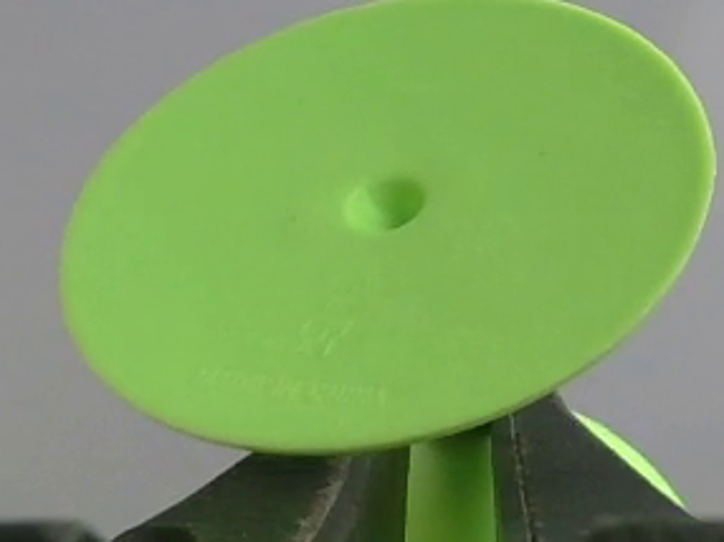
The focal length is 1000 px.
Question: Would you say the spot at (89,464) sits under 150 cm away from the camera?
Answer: yes

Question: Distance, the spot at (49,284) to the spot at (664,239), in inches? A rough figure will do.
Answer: 28 in

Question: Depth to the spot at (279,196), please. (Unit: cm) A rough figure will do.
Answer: 11 cm

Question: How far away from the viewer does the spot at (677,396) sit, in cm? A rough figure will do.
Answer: 63 cm

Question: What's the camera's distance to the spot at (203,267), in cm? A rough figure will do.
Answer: 11 cm

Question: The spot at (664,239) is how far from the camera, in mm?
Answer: 94 mm

